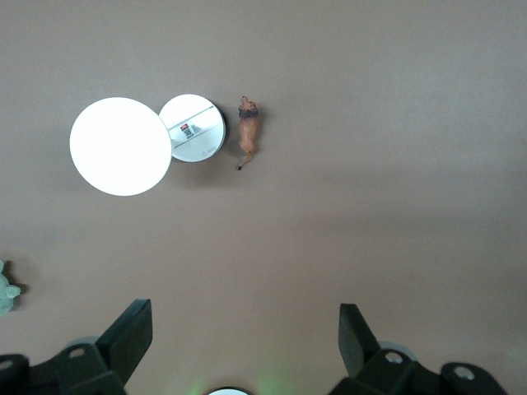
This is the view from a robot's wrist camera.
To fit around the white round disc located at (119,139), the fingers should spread 12 cm.
